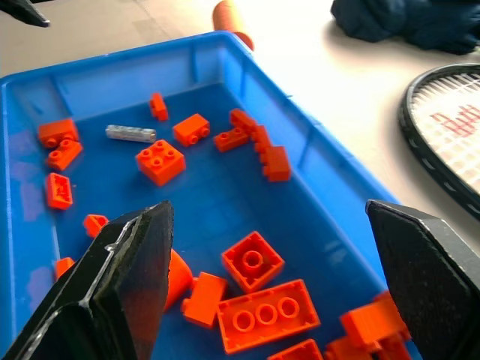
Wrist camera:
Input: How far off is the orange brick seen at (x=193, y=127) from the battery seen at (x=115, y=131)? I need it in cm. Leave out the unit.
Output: 7.6
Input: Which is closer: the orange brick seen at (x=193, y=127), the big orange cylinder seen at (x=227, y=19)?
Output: orange brick
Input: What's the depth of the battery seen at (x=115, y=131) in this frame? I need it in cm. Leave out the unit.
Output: 28.8
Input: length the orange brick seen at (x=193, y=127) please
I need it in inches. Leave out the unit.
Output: 1.4
